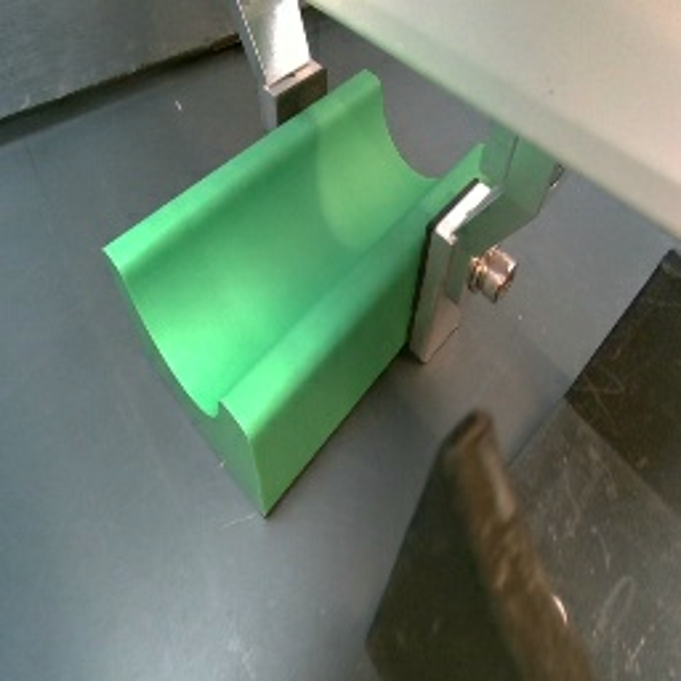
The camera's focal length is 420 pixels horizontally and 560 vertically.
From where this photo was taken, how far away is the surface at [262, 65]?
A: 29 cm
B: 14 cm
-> B
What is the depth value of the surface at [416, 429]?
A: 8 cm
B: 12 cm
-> B
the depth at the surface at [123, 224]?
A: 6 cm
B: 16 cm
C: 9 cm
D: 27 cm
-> B
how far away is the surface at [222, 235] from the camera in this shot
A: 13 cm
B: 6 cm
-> A
